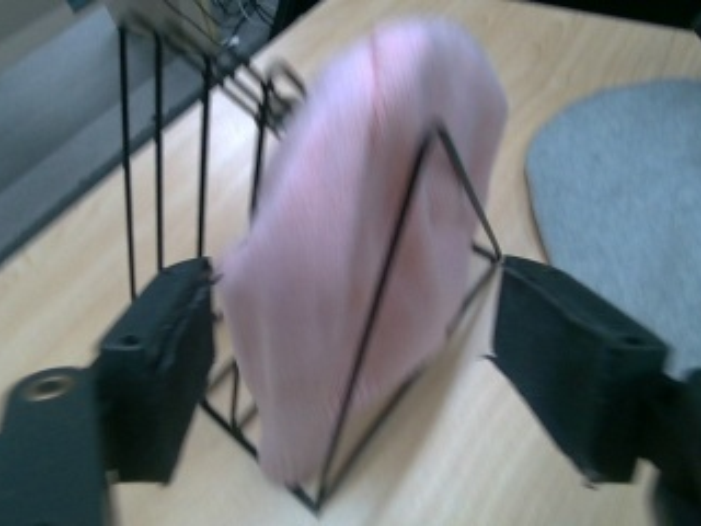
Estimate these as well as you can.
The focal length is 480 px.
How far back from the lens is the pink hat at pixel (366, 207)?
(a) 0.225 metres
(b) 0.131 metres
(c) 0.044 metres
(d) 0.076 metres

b

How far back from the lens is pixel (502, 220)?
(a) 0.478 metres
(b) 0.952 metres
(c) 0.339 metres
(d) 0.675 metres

c

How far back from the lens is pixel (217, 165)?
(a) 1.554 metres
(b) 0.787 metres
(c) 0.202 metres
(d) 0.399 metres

d

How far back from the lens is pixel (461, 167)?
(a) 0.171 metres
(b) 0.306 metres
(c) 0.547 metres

a

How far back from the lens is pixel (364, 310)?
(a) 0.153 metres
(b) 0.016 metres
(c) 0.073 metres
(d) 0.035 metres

a

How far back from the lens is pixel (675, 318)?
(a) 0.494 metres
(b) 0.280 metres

b

